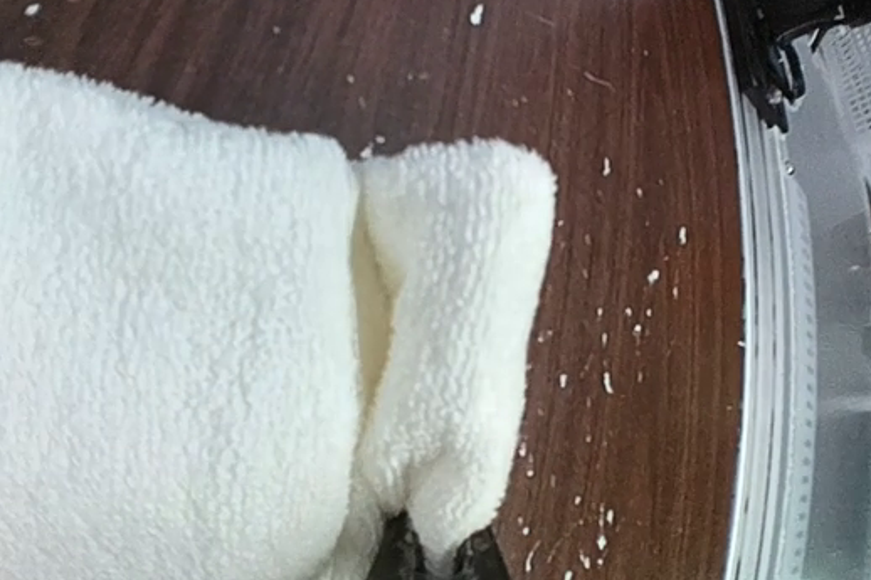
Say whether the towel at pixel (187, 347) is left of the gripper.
yes

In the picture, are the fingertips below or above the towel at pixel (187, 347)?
below

